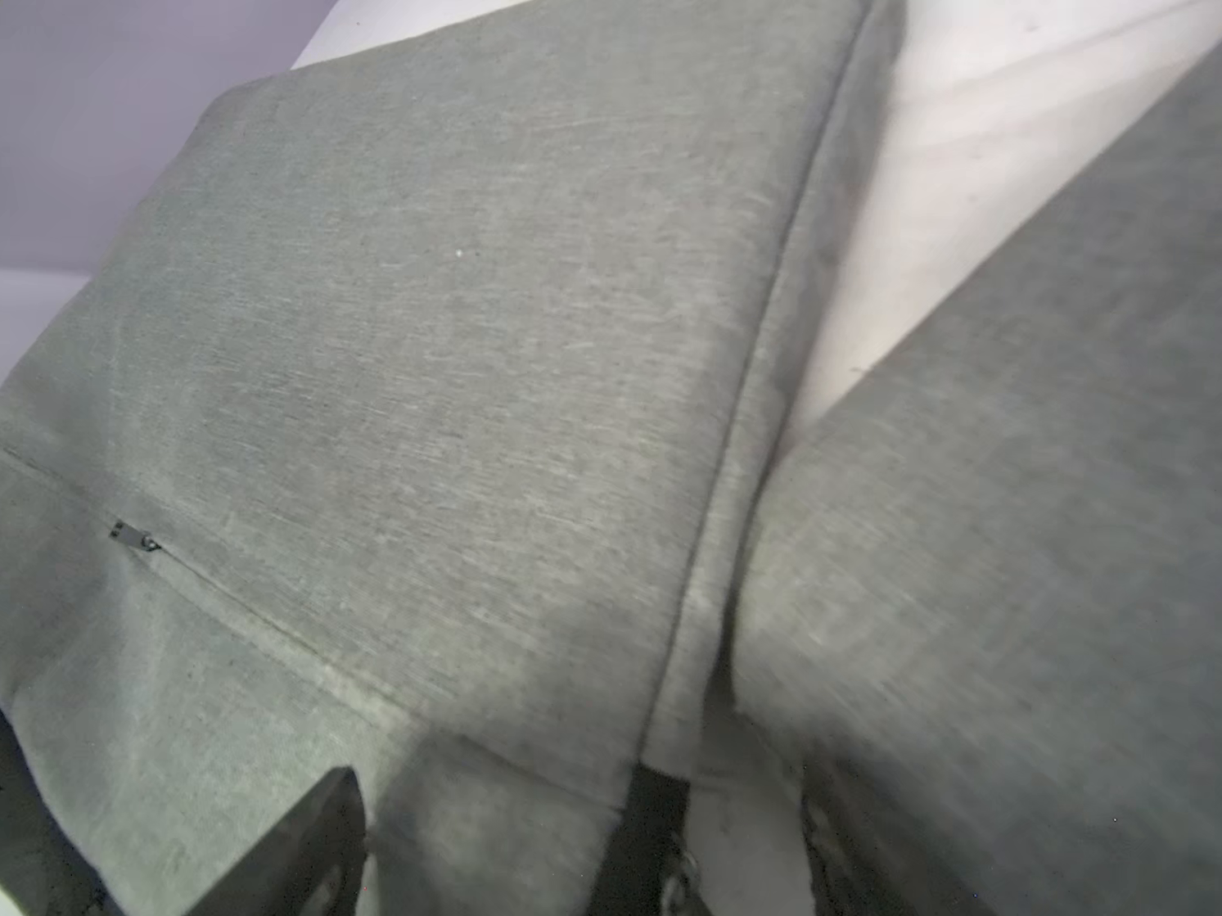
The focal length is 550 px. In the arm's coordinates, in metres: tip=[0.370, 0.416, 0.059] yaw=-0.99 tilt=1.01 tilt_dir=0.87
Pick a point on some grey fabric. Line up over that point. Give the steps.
Grey fabric: at (1052, 611)
Spot straight below the gripper: (581, 799)
Gap right in the picture ≈ 0.075 m
Gap up in the picture ≈ 0.024 m
Picture right, in the arm's axes = (cos(yaw), sin(yaw)) = (cos(-0.99), sin(-0.99)) = (0.549, -0.836)
Picture up, in the arm's axes = (-sin(yaw), cos(yaw)) = (0.836, 0.549)
Move = gap right × picture right + gap up × picture up = 0.075 × (0.549, -0.836) + 0.024 × (0.836, 0.549) = (0.061, -0.050) m
Goal = tip + move = (0.370, 0.416) + (0.061, -0.050) = (0.431, 0.366) m
Distance to move = √(0.061² + (-0.050)²) = 0.079 m
Lined up before moving (within 0.02 m)? 0.079 ≥ 0.02, so no
